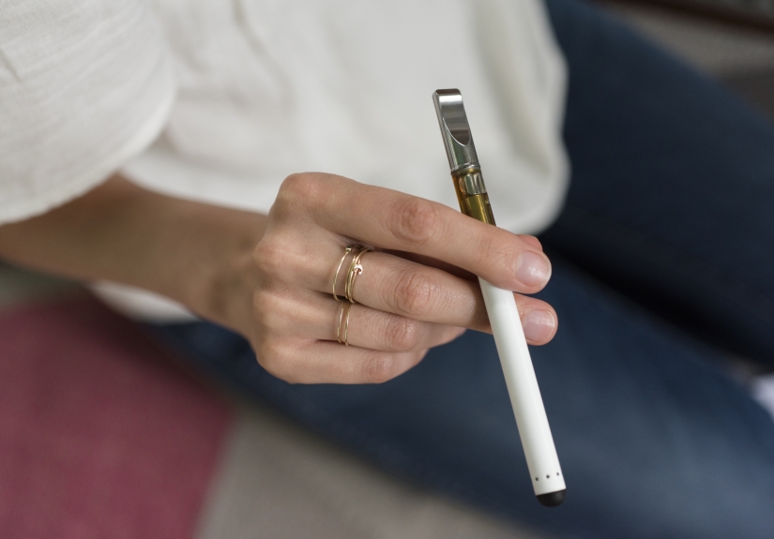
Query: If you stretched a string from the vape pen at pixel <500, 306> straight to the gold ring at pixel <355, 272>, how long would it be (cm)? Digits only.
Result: 4.7
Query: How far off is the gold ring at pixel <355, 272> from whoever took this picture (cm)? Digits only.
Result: 22.6
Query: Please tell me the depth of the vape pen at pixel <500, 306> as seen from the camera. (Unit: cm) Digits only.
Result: 21.8
